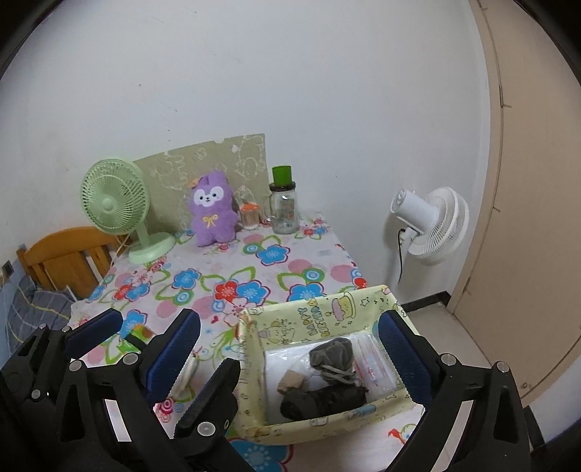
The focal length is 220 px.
How far into the scene is the dark rolled cloth at (323, 401), counting from the camera?
1) 2.3 inches
2) 7.9 inches
3) 1.3 inches
4) 4.3 inches
=> 2
How far into the scene is the yellow cartoon-print fabric box at (316, 316), counting from the camera?
1) 2.5 inches
2) 5.2 inches
3) 11.0 inches
4) 23.1 inches
=> 3
How far into the scene is the surface at (204, 192), counting from the camera?
1) 23.8 inches
2) 49.7 inches
3) 103.8 inches
=> 1
How far into the scene is the grey sock at (332, 354), counting from the camera?
1) 18.4 inches
2) 9.5 inches
3) 4.9 inches
4) 35.7 inches
=> 2
